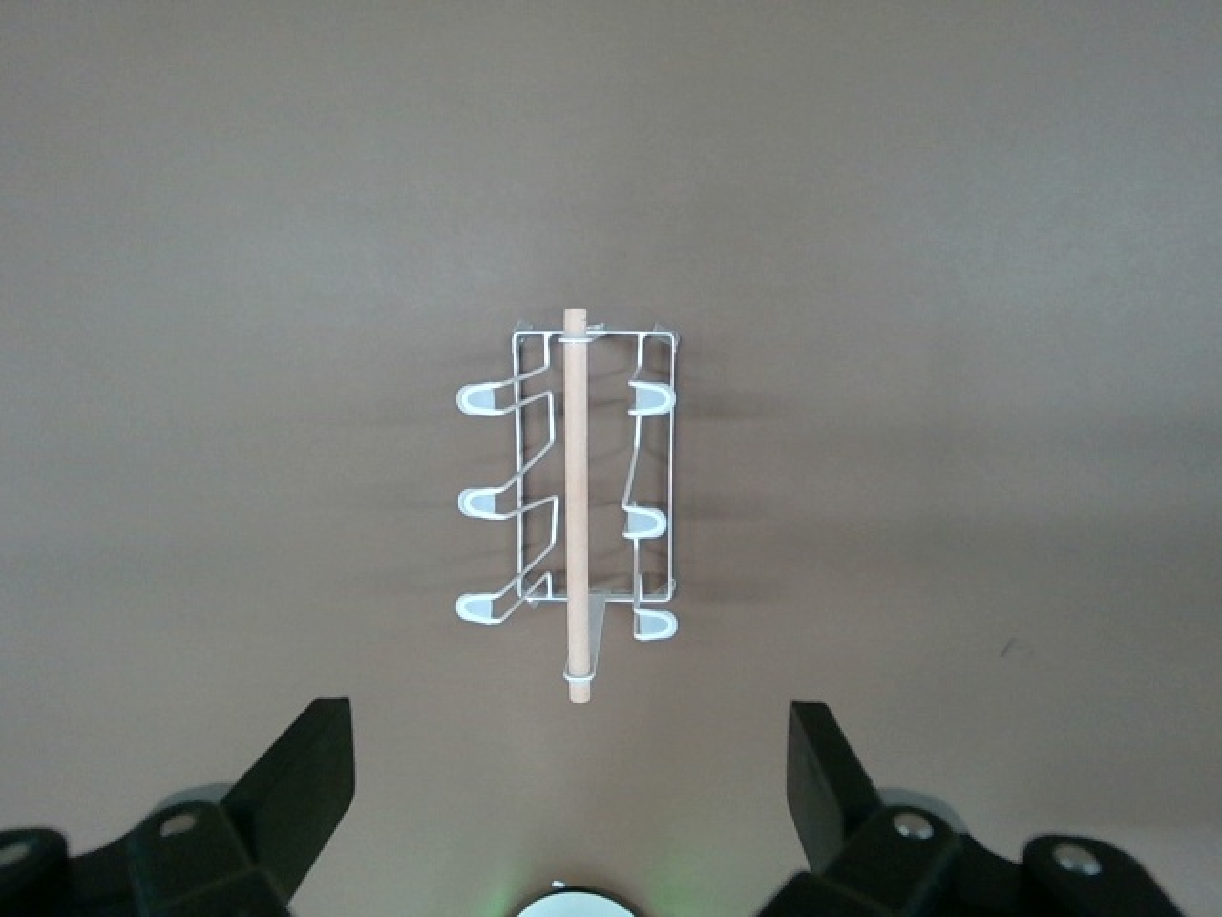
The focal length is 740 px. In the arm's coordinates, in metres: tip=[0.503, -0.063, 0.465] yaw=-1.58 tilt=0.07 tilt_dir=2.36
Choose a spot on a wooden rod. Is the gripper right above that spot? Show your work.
Wooden rod: at (575, 316)
Where the gripper would land: (631, 464)
Error right in the picture ≈ -0.026 m
Error up in the picture ≈ 0.113 m
Picture right, in the arm's axes = (cos(yaw), sin(yaw)) = (cos(-1.58), sin(-1.58)) = (-0.009, -1.000)
Picture up, in the arm's axes = (-sin(yaw), cos(yaw)) = (1.000, -0.009)
Move = error right × picture right + error up × picture up = -0.026 × (-0.009, -1.000) + 0.113 × (1.000, -0.009) = (0.113, 0.025) m
New position = tip + move = (0.503, -0.063) + (0.113, 0.025) = (0.616, -0.038) m
Distance to move = √(0.113² + 0.025²) = 0.116 m
Lined up (within 0.02 m)? 0.116 ≥ 0.02, so no
